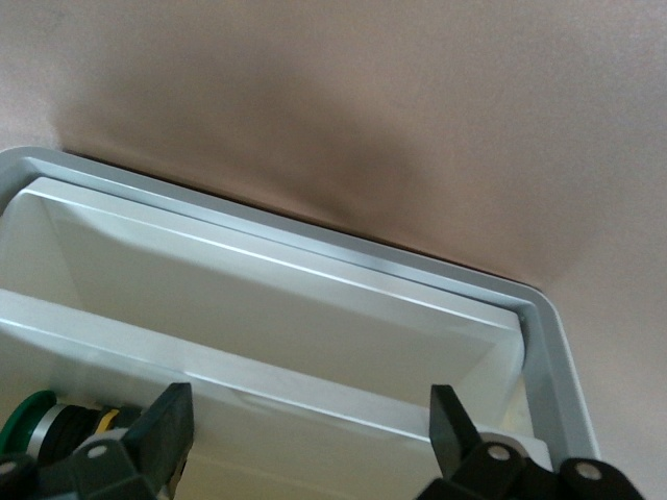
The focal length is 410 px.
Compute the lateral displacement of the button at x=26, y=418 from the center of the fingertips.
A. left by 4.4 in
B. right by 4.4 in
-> A.
